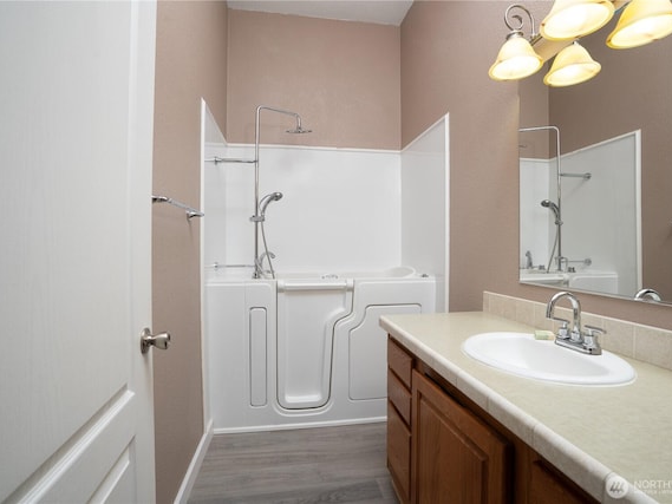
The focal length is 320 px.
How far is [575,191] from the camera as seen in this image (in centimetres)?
116

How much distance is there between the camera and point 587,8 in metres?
0.97

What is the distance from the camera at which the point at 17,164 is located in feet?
1.27

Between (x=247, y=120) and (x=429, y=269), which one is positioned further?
(x=247, y=120)

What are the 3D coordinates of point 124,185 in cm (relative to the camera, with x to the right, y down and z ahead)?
(-44, -14, 65)

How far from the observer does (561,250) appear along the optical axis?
3.97 ft

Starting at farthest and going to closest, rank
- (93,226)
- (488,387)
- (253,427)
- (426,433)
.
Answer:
(253,427) → (426,433) → (488,387) → (93,226)

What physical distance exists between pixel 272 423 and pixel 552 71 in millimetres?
2325

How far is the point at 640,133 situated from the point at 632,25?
0.99ft

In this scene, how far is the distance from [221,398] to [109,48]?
1957 millimetres

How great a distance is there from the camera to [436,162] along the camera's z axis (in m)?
2.10

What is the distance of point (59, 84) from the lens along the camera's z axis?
465 mm

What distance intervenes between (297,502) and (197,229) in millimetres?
1443

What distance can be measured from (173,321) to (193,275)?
0.37 meters

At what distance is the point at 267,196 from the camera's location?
2527mm

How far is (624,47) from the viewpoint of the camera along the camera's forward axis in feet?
3.14

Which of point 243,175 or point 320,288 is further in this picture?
point 243,175

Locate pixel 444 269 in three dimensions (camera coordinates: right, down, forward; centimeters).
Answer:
(68, 11, 199)

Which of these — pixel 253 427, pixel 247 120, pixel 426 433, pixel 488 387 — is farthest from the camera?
pixel 247 120

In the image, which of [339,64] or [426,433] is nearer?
[426,433]

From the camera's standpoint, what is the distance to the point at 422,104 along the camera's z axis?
91.9 inches

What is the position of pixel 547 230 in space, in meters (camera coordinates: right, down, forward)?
(0.85, -0.08, 1.27)

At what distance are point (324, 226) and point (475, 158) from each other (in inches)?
54.9
